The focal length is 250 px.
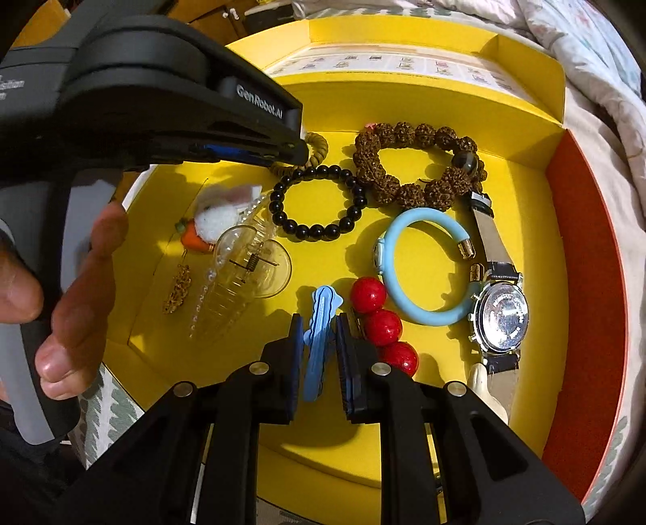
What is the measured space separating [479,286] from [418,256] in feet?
0.132

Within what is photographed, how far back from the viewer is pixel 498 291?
0.099m

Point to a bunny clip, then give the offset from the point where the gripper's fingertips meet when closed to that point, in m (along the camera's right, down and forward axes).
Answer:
(218,218), offset (-0.061, -0.061, 0.010)

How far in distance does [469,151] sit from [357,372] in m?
0.152

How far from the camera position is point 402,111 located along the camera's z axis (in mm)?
166

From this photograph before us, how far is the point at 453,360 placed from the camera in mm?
105

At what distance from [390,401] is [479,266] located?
3.58 inches

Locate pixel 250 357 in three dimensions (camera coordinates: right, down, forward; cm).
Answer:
(-3.9, 5.6, 13.2)

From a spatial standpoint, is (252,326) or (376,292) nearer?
(376,292)

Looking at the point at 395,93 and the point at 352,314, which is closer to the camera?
the point at 352,314

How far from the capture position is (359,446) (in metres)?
0.097

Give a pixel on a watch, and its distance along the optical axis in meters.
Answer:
[501, 319], 0.095 meters

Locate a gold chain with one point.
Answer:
(178,289)

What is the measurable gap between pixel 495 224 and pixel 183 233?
0.676 feet

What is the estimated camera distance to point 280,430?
109mm

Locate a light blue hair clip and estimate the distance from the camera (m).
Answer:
(321, 323), 0.115 m

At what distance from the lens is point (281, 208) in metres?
0.163

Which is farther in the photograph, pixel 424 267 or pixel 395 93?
pixel 395 93

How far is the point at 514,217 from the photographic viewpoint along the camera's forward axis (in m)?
0.130

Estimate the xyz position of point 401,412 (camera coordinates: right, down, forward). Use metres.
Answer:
(0.022, 0.041, 0.055)

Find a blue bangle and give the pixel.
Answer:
(424,267)

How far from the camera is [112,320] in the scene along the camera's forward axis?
148 millimetres
